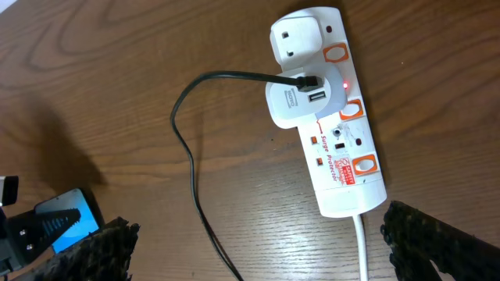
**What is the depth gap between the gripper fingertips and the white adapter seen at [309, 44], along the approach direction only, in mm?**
181 mm.

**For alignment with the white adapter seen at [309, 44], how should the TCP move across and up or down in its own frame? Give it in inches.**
2.2 in right / 2.1 in up.

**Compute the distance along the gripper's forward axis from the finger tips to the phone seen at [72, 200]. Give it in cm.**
26.0 cm.

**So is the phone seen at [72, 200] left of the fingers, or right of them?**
Left.

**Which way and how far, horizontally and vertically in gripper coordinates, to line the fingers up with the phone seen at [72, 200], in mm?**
290 mm left / 191 mm down.

